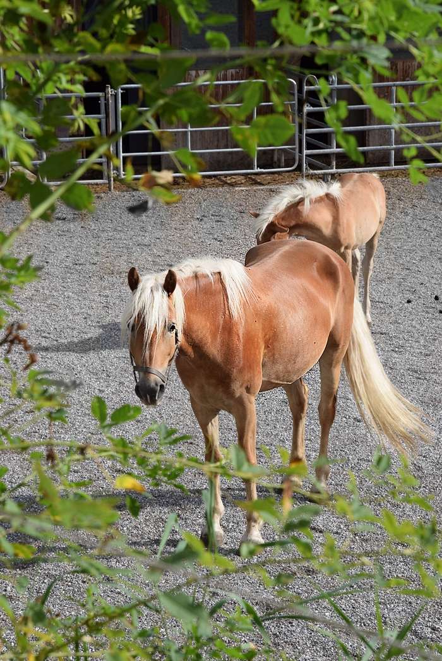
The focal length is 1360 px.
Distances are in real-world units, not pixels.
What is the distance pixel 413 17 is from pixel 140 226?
16292mm

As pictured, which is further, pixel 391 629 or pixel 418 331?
pixel 418 331

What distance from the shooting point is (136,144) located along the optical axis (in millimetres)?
23672

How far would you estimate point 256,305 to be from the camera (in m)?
6.42

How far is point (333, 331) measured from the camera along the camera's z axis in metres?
7.53

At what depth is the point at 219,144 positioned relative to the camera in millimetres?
22156

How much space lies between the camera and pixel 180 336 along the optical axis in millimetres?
5777

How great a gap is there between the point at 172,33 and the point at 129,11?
18170 millimetres

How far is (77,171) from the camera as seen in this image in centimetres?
169

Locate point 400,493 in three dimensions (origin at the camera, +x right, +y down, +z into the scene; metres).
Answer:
(1.02, 0.92, 7.73)

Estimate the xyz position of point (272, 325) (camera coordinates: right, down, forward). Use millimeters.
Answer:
(247, -24, 6547)

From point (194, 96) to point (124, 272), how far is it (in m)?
13.6

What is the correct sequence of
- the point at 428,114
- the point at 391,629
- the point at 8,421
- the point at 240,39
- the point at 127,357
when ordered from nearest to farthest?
the point at 428,114 < the point at 391,629 < the point at 8,421 < the point at 127,357 < the point at 240,39

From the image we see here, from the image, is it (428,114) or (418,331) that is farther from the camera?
(418,331)

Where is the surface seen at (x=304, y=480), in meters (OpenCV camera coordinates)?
(0.50, 0.89, 8.07)

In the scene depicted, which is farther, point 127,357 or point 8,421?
point 127,357

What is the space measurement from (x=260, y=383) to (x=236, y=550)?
84 centimetres

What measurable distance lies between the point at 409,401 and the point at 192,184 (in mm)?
7286

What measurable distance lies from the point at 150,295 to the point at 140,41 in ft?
12.2

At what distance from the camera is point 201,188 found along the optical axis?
2048 cm

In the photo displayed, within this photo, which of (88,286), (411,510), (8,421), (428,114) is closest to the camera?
(428,114)

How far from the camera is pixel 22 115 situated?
1562 millimetres

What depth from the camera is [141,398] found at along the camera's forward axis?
18.5 feet
